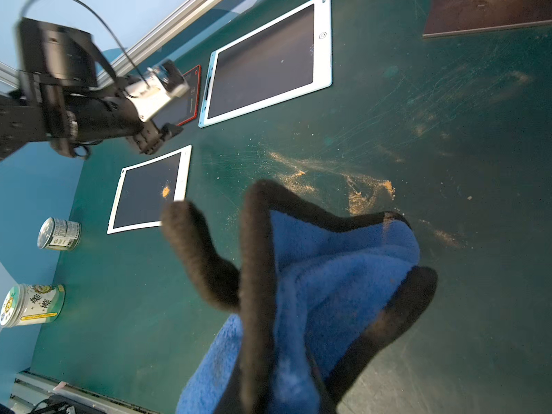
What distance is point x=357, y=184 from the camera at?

~11.6 inches.

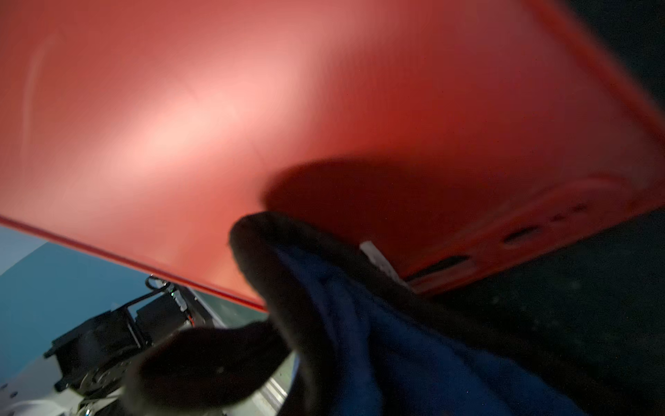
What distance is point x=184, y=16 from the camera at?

~1.7 inches.

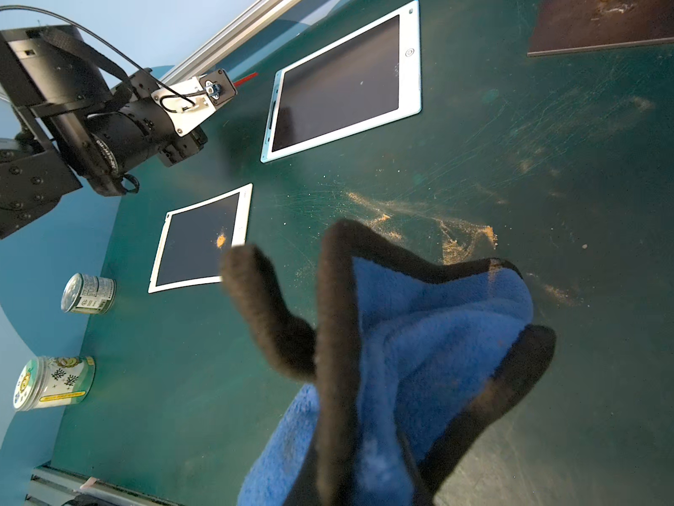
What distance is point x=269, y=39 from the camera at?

~22.0 inches.

